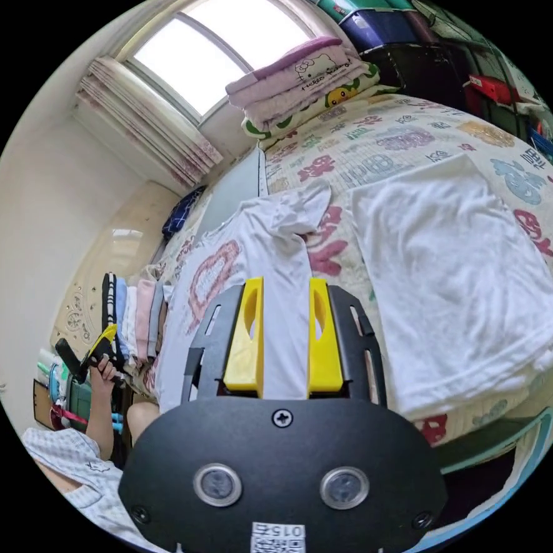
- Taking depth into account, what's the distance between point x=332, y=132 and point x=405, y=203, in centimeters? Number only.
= 76.6
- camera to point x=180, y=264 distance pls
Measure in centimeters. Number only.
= 104.8
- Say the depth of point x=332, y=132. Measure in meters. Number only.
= 0.715
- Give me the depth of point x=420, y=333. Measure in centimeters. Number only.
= 19.1
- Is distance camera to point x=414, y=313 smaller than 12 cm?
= Nope
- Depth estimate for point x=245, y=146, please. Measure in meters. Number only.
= 1.785
